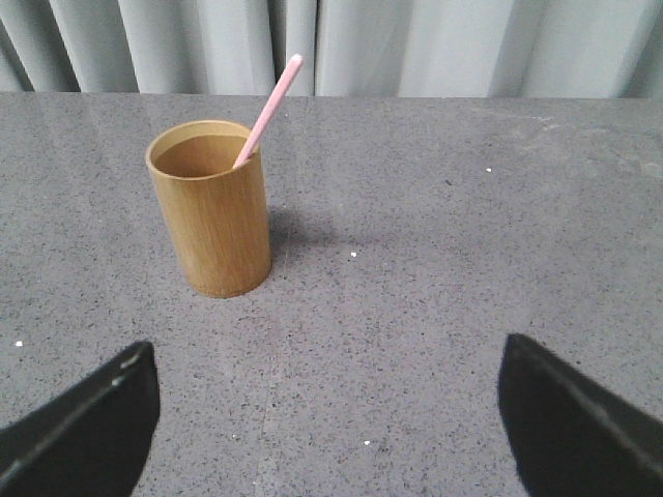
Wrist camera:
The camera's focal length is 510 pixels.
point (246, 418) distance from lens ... 14in
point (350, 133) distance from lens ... 25in
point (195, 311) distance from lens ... 17in
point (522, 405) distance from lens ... 4in
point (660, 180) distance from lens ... 22in
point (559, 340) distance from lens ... 16in
